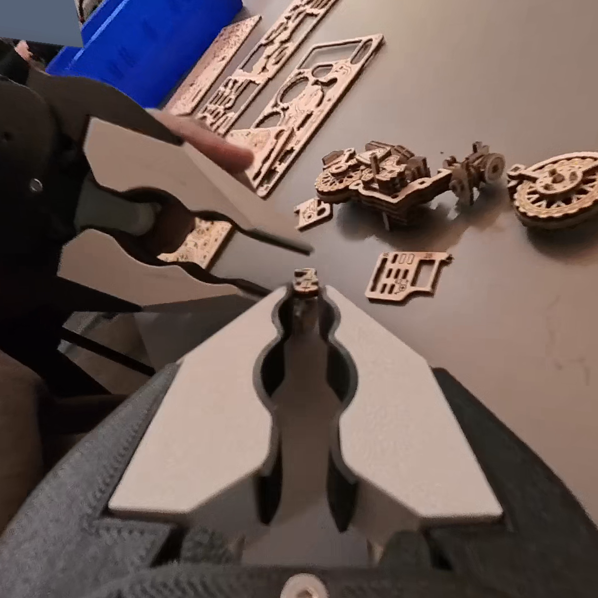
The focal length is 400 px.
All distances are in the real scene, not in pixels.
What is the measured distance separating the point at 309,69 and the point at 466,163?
9.72 inches

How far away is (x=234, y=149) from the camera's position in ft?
0.671

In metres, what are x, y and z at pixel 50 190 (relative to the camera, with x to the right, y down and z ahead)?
(-0.103, -0.044, 0.172)

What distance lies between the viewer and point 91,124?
0.168 m

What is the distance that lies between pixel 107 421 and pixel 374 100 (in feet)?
0.962

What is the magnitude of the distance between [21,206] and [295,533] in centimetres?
18.0

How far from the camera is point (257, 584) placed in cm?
4.9

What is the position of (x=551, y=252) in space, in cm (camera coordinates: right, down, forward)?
(10.7, -1.9, 16.8)

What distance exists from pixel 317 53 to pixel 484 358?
0.350 metres

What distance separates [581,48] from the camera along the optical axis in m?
0.216

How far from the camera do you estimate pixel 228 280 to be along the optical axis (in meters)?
0.166

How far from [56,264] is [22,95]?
0.220 feet

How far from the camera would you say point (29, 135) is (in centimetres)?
16.9

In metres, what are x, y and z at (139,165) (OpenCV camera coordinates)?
(-0.063, -0.052, 0.165)

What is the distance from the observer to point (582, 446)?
127 mm

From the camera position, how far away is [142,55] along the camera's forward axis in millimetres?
570

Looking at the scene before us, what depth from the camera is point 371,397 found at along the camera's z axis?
0.084 meters
